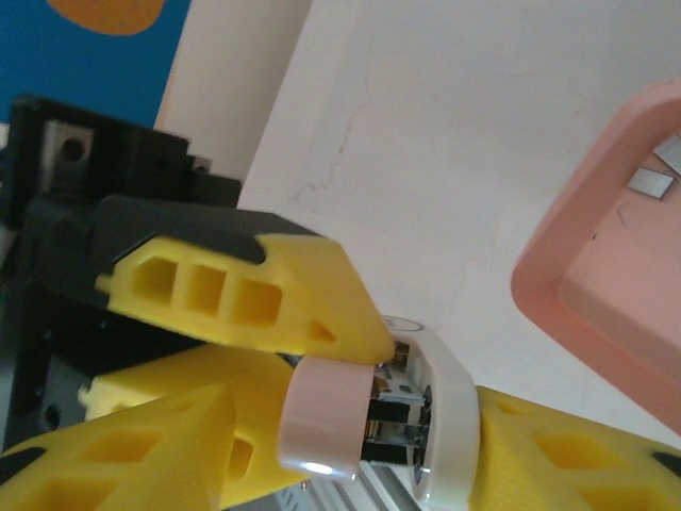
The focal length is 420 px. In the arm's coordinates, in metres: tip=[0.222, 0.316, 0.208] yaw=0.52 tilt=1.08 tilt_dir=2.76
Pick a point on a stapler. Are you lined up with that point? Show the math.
Stapler: pixel (351, 421)
Where the gripper would land if lowered vertically: (629, 393)
Error right in the image ≈ 0.014 m (measured parallel to the ground, though from here the point appears left of the landing spot)
Error up in the image ≈ -0.002 m
Image right, in the arm's axes = (cos(yaw), sin(yaw)) = (cos(0.52), sin(0.52)) = (0.868, 0.497)
Image up, in the arm's axes = (-sin(yaw), cos(yaw)) = (-0.497, 0.868)
Move = error right · image right + error up · image up = 0.014 · (0.868, 0.497) + (-0.002) · (-0.497, 0.868) = (0.013, 0.005) m
New position = tip + move = (0.222, 0.316) + (0.013, 0.005) = (0.235, 0.321) m
Distance to move = √(0.013² + 0.005²) = 0.014 m
Lined up (within 0.02 m)? 0.014 < 0.02, so yes
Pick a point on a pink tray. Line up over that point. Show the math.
Pink tray: pixel (537, 282)
Where the gripper would land if lowered vertically: (629, 393)
Error right in the image ≈ -0.029 m
Error up in the image ≈ 0.060 m
Image right, in the arm's axes = (cos(yaw), sin(yaw)) = (cos(0.52), sin(0.52)) = (0.868, 0.497)
Image up, in the arm's axes = (-sin(yaw), cos(yaw)) = (-0.497, 0.868)
Move = error right · image right + error up · image up = -0.029 · (0.868, 0.497) + 0.060 · (-0.497, 0.868) = (-0.055, 0.038) m
New position = tip + move = (0.222, 0.316) + (-0.055, 0.038) = (0.167, 0.354) m
Distance to move = √((-0.055)² + 0.038²) = 0.067 m
Lined up already (within 0.02 m)? 0.067 ≥ 0.02, so no
